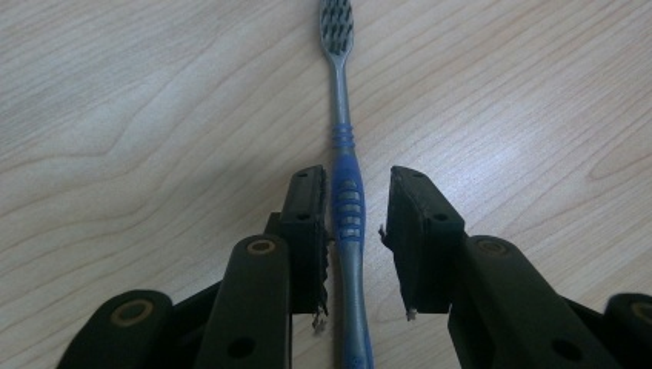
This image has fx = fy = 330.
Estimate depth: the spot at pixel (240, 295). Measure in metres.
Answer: 0.060 m or so.
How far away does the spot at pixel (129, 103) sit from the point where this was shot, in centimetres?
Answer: 12.6 cm or so.
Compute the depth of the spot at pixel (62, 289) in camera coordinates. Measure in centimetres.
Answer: Estimated at 12.8 cm.
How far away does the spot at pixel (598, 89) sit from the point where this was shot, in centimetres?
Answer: Estimated at 14.9 cm.
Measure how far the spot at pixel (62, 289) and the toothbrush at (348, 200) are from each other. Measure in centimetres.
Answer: Around 11.6 cm, point to point.
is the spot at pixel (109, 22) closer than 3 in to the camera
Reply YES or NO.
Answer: NO.
